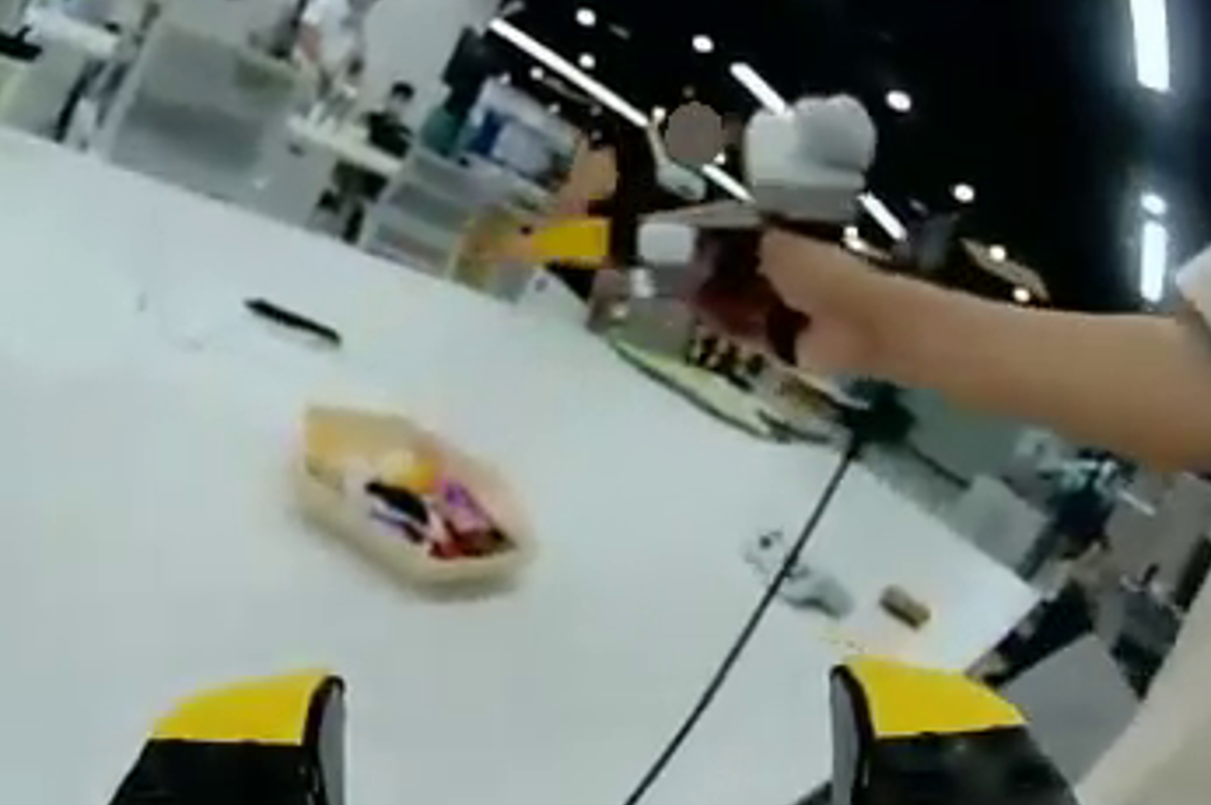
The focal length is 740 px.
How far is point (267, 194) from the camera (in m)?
2.914
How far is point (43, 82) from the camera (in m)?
2.085
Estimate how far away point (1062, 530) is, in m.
4.227
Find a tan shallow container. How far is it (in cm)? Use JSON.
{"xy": [337, 435], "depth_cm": 57.9}
